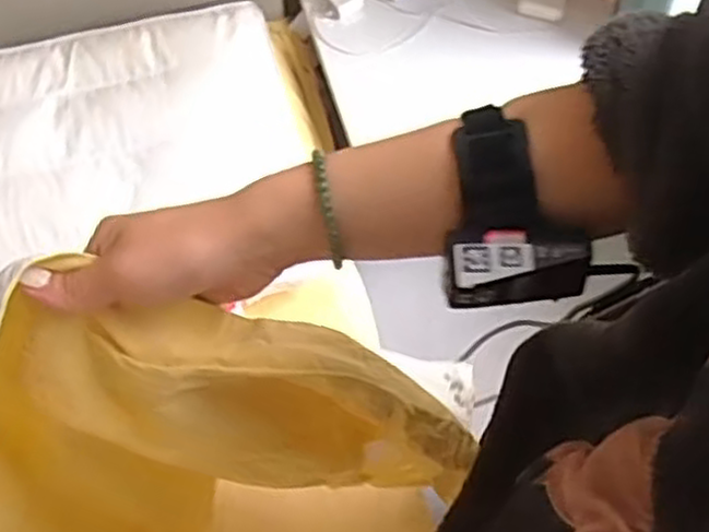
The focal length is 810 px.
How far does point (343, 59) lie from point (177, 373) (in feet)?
2.731

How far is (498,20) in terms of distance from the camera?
1187mm

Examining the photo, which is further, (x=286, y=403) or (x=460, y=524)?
(x=286, y=403)

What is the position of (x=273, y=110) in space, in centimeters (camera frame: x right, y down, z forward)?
(-10.6, -20.7, 106.7)

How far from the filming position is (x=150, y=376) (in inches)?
16.76

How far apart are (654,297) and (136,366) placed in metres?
0.259

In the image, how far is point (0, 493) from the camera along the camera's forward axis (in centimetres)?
52.7

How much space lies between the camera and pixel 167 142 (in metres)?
0.991

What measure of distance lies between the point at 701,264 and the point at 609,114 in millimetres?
81

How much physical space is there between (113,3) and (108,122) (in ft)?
1.515

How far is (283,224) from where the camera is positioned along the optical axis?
0.397 m

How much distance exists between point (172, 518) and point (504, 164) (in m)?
0.491

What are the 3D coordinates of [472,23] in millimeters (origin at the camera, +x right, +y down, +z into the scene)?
(178, -366, 1185)

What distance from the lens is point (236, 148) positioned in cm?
103.2

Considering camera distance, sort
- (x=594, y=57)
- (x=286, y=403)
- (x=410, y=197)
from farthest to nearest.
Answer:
1. (x=286, y=403)
2. (x=410, y=197)
3. (x=594, y=57)

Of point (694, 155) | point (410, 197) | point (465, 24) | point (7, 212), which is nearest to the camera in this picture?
point (694, 155)

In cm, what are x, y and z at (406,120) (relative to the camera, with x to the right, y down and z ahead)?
(7.7, -21.3, 116.2)

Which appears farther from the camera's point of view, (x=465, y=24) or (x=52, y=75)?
(x=465, y=24)

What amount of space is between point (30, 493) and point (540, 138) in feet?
1.336

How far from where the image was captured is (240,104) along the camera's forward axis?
1.042 m

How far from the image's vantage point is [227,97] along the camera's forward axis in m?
1.034

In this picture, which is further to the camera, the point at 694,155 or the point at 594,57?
the point at 594,57

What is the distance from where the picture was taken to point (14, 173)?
971 millimetres
